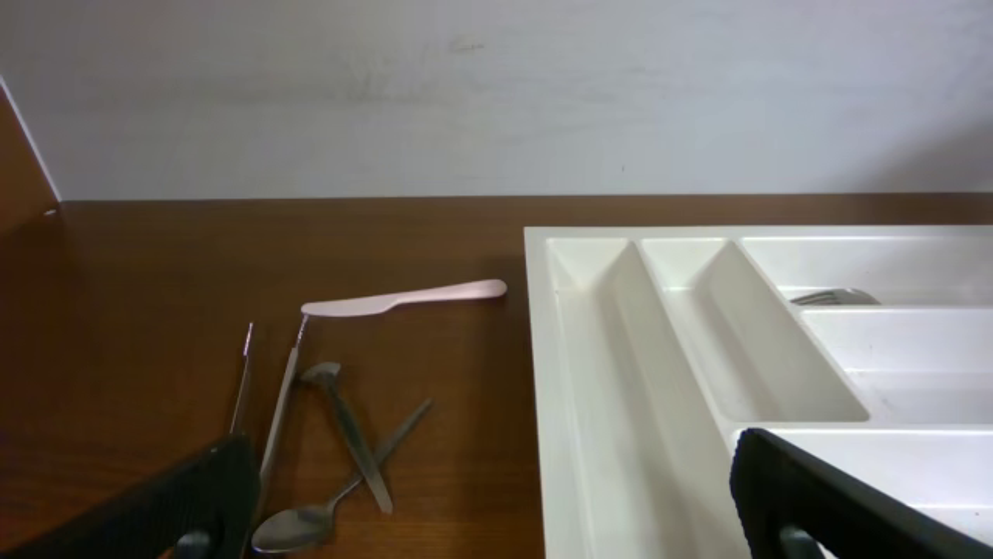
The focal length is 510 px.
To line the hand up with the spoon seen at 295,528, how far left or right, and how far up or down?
Left: 105 mm / down: 157 mm
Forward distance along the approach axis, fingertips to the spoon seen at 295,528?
105 mm
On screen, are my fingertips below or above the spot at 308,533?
Above
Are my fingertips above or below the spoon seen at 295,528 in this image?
Above
